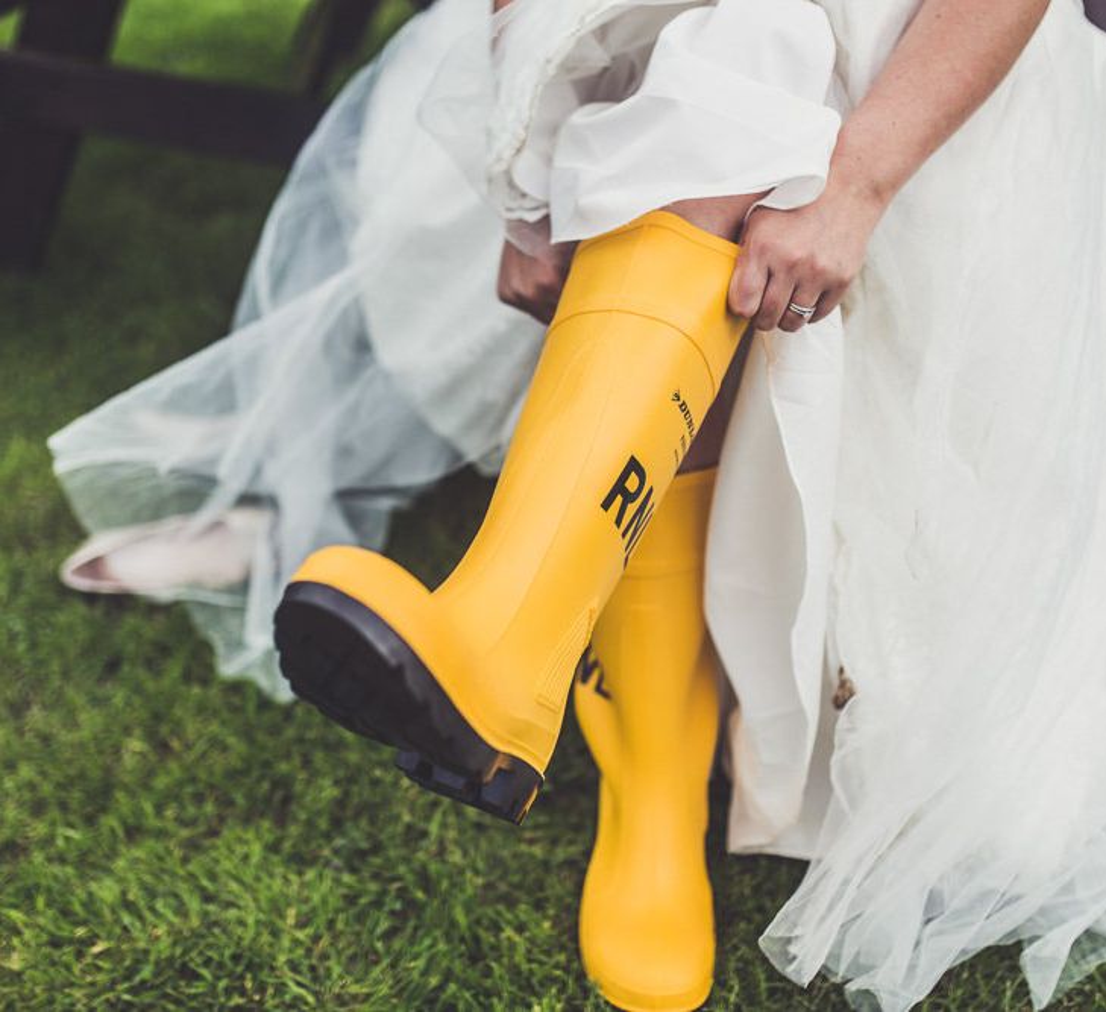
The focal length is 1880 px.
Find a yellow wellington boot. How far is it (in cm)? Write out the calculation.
Location: (531, 530)
Edge pixels: (395, 744), (713, 238)
Size in the image = √((713 - 395)² + (744 - 238)²) = 598 px
Physical size ≈ 37.1 cm
Distance = focal length × physical size / size in the image = 1880 × 37.1 / 598 = 116.6 cm
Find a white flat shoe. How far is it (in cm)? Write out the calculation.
Location: (167, 554)
Edge pixels: (58, 574), (267, 527)
Size in the image = √((267 - 58)² + (574 - 527)²) = 214 px
Physical size ≈ 19.8 cm
Distance = focal length × physical size / size in the image = 1880 × 19.8 / 214 = 173.9 cm
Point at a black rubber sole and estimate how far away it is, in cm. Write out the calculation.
Location: (393, 701)
Edge pixels: (281, 601), (524, 814)
Size in the image = √((524 - 281)² + (814 - 601)²) = 323 px
Physical size ≈ 19.0 cm
Distance = focal length × physical size / size in the image = 1880 × 19.0 / 323 = 110.6 cm
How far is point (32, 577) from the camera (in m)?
1.77
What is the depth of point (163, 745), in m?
1.57
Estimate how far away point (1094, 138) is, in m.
1.28
